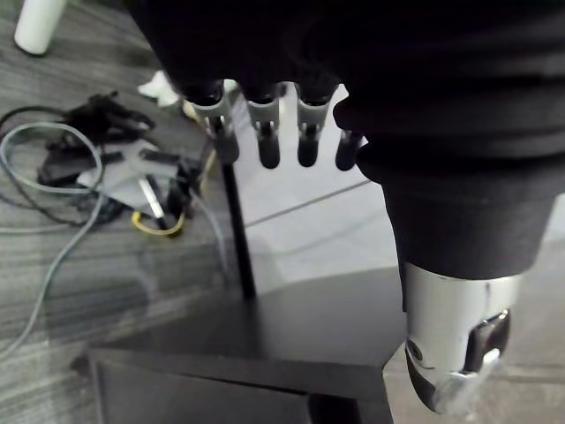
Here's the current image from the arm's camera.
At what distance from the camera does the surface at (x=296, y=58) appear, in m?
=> Somewhere near 0.069 m.
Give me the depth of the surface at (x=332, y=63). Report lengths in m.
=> About 0.061 m.
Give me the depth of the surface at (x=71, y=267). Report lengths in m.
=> 0.536 m from the camera.
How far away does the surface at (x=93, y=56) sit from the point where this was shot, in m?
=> It's about 0.690 m away.
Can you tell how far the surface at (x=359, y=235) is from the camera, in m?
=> About 0.613 m from the camera.
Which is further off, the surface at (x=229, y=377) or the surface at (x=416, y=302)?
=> Looks like the surface at (x=229, y=377).
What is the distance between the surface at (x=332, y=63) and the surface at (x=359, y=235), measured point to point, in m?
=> About 0.577 m.
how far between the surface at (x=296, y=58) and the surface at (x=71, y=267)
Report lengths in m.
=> I get 0.659 m.
